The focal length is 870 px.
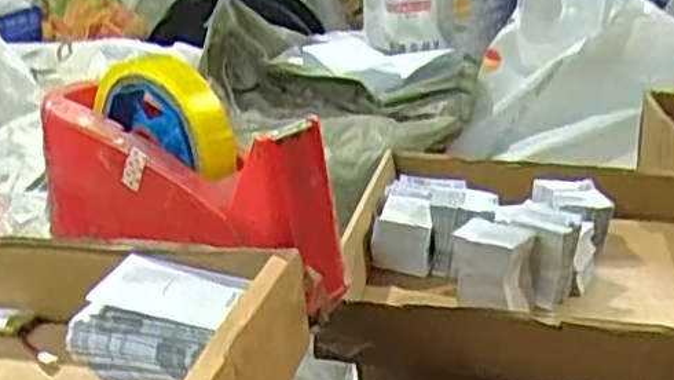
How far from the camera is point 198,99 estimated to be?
47.8 centimetres

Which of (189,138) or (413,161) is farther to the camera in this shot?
(413,161)

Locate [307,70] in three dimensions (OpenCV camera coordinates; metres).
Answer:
(-0.048, -0.195, 1.435)

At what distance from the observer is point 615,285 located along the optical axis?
2.690ft

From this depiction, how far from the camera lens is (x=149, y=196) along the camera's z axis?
1.587ft

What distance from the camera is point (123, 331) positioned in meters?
0.401

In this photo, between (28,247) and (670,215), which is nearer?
(28,247)

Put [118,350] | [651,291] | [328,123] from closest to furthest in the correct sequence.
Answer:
1. [118,350]
2. [651,291]
3. [328,123]

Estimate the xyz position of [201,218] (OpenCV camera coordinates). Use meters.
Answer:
(-0.072, 0.015, 0.464)

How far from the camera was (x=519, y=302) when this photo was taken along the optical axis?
759mm

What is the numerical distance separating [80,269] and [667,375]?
1.386 feet

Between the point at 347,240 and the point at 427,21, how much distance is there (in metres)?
2.040

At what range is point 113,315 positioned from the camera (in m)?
0.399

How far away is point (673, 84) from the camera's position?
4.586 feet

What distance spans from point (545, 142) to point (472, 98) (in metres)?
0.157

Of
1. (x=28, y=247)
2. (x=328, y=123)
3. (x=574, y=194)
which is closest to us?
(x=28, y=247)

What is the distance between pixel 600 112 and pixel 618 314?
0.676m

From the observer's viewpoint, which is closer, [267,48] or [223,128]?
[223,128]

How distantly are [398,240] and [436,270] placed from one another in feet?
0.166

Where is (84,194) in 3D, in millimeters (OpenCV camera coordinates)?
(-148, 3, 517)

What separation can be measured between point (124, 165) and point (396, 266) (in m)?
0.394

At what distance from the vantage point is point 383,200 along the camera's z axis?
90.2cm

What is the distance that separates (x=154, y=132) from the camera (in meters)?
0.507
